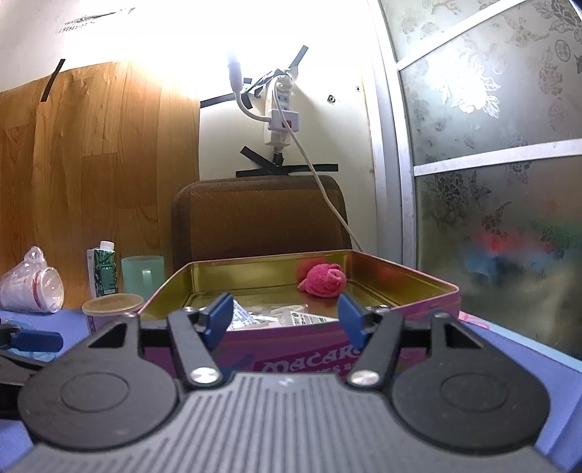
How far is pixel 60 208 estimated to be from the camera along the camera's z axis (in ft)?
1.324

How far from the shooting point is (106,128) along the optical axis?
0.412 meters

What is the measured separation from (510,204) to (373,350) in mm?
421

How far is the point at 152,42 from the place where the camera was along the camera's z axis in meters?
0.414

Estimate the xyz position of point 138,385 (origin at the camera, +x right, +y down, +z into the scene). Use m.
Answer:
(-0.034, 0.034, 0.048)

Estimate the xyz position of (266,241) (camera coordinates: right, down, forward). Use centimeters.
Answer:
(-4.1, 0.4, 49.3)

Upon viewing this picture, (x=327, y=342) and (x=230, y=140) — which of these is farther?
(x=230, y=140)

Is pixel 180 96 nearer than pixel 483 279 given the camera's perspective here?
No

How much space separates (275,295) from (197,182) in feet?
0.811

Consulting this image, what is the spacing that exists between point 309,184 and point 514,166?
376 mm

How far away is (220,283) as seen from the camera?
17.46 inches

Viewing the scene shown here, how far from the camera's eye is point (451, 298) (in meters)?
0.183

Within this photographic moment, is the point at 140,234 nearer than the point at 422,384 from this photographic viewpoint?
No

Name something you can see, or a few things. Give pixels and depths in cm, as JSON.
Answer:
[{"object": "pink rolled soft cloth", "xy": [323, 279], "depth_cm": 41.0}]

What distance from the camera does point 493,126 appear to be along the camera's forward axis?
0.321 m

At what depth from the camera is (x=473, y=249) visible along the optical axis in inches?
15.82

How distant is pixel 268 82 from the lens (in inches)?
17.91

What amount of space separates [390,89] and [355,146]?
15.7cm
